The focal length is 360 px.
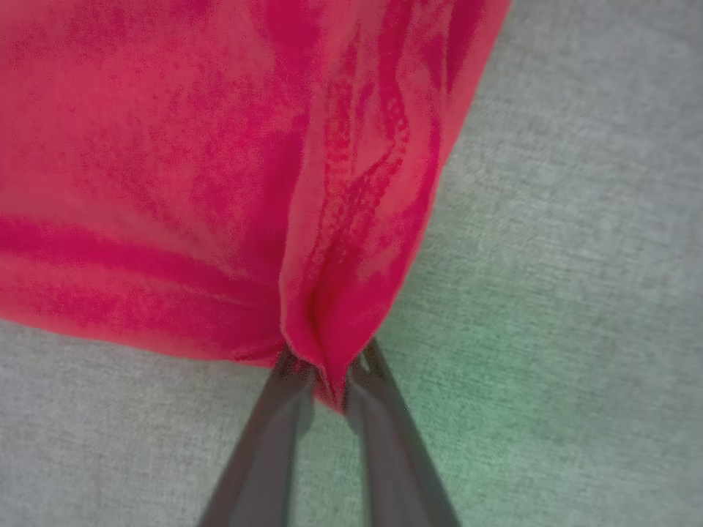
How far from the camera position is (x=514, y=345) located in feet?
0.31

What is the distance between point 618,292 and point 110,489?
0.15 metres

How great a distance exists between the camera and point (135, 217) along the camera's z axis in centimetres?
7.9

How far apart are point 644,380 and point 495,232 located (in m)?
0.06

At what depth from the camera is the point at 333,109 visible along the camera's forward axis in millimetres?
75

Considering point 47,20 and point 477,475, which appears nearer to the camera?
point 47,20

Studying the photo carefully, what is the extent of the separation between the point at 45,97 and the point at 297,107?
5.6 centimetres

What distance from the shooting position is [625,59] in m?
0.09

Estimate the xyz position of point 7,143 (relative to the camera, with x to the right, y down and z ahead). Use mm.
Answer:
(-79, -28, 74)

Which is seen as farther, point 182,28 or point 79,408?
point 79,408

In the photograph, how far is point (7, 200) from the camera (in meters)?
0.08

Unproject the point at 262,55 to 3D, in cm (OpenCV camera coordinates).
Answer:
(-1.8, -4.3, 7.3)

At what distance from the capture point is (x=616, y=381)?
0.319 feet

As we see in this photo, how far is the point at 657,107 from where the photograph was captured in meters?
0.09

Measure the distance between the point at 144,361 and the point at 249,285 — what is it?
3.7 centimetres

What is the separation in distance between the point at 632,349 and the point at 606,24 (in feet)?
0.26

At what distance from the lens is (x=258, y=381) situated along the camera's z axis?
0.09 meters

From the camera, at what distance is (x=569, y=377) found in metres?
0.10

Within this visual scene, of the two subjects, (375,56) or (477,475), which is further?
(477,475)

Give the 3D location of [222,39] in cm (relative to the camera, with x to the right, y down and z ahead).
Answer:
(-2.7, -4.7, 7.2)

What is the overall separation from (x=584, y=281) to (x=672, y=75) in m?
0.05
